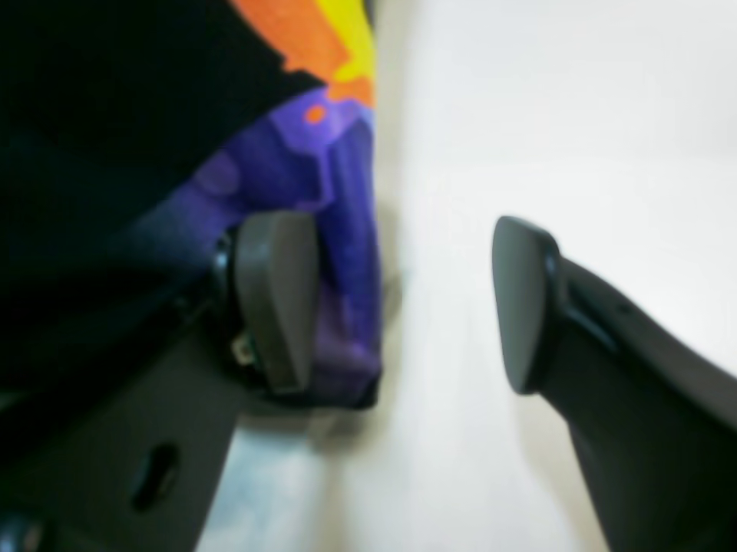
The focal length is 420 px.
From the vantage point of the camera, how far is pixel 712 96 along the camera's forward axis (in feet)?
0.528

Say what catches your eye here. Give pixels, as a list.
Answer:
- purple cloth [342,229]

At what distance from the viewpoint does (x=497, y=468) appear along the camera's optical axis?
0.158m

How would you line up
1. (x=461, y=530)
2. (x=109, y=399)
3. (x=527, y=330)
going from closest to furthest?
(x=109, y=399), (x=527, y=330), (x=461, y=530)

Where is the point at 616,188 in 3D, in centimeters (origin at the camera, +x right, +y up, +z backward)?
(10.3, 3.7, -16.6)

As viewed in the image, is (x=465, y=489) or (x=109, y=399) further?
(x=465, y=489)

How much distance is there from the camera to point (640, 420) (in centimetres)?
6.0

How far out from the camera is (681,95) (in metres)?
0.163

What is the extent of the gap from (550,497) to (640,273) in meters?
0.096

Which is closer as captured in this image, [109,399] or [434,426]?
[109,399]

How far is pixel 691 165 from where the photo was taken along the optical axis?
0.531 ft

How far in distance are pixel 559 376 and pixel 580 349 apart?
11mm

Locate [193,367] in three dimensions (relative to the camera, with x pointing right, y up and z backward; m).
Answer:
(-0.031, -0.016, -0.078)

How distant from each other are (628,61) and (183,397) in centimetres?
20.2

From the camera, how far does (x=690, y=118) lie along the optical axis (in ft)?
0.533

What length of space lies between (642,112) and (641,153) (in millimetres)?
18

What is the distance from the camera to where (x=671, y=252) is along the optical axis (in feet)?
0.530

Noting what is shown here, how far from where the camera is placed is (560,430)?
0.157 metres
